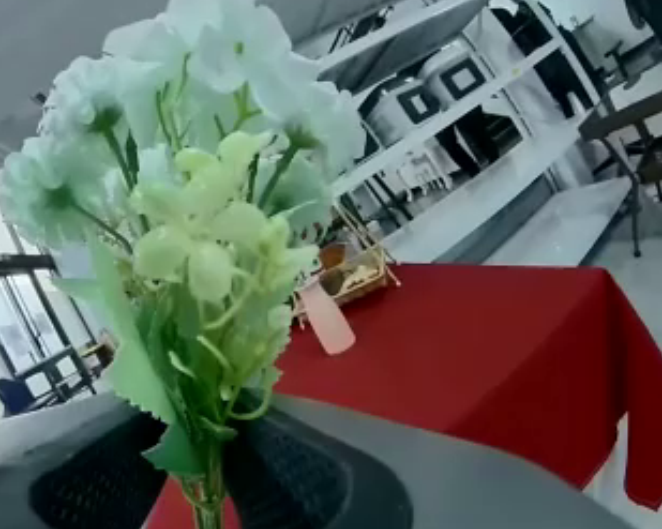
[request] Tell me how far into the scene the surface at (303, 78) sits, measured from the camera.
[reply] It's 9.9 centimetres away.
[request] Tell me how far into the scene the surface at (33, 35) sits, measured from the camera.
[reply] It's 109.7 centimetres away.
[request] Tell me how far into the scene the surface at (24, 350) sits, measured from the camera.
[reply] It's 327.7 centimetres away.
